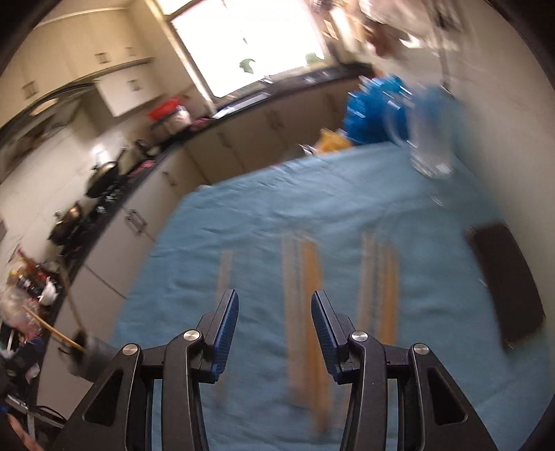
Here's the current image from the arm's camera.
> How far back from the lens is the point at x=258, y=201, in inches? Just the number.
16.5
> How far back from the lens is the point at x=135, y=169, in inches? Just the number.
54.9
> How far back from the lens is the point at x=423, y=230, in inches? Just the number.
9.1
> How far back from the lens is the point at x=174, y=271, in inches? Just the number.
14.8
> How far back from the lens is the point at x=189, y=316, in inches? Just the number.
11.3
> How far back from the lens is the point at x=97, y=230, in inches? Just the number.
31.0
